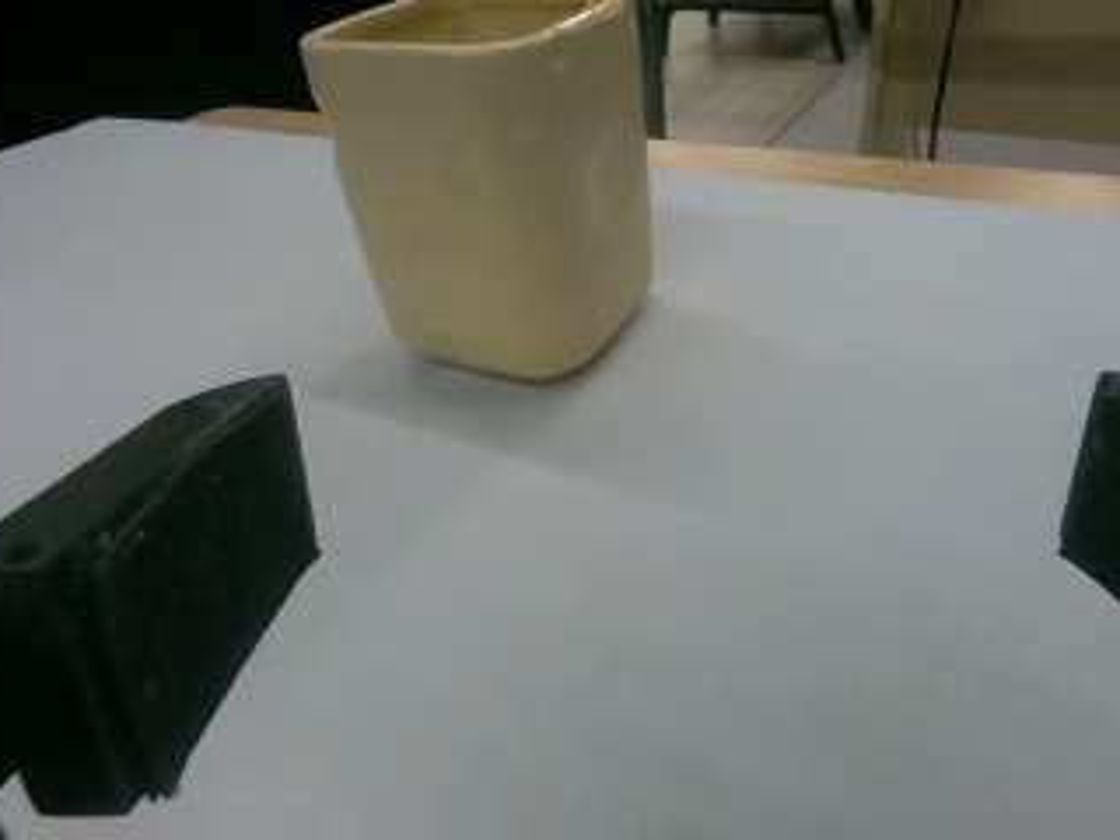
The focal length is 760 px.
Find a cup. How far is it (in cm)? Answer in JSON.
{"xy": [477, 92], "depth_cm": 19.9}
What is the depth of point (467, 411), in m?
0.257
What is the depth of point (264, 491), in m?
0.078
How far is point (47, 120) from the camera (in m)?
1.107
